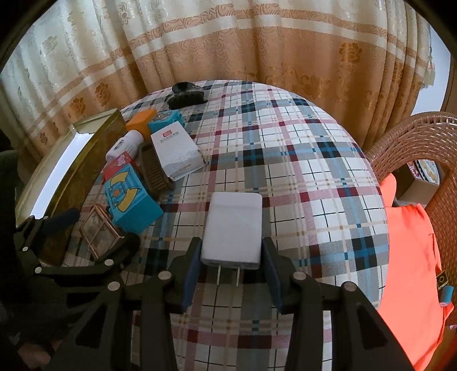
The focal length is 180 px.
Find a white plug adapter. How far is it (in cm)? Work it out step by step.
Pixel: (233, 228)
Edges: (203, 236), (261, 240)
Span in the image = sqrt((261 - 203)^2 + (240 - 236)^2) = 58 px
Real span: about 3.7 cm
Depth = focal length * real span / span in the image = 180 * 3.7 / 58 = 11.5 cm
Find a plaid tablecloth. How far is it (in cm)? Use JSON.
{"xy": [300, 177], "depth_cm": 14.8}
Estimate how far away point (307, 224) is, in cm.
12.2
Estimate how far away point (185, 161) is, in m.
0.161
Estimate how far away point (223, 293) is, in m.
0.105
